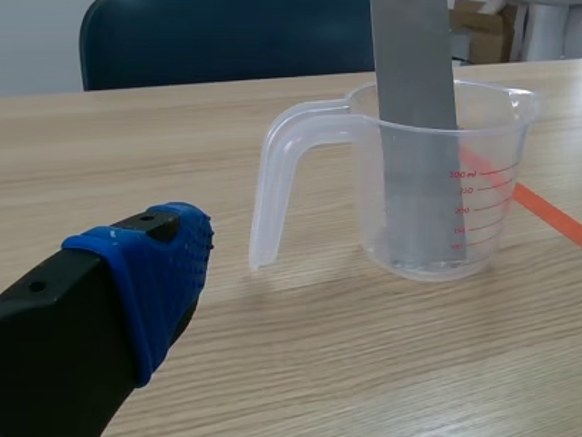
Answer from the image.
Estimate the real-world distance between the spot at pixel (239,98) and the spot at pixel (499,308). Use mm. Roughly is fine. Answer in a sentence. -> The segment joining the spot at pixel (239,98) and the spot at pixel (499,308) has a length of 387 mm.
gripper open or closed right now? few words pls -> Can't tell, only one finger visible
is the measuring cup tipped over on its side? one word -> No
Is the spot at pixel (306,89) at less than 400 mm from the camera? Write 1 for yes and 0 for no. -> 0
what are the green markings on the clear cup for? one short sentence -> The markings are red, not green, and they show volume in ml.
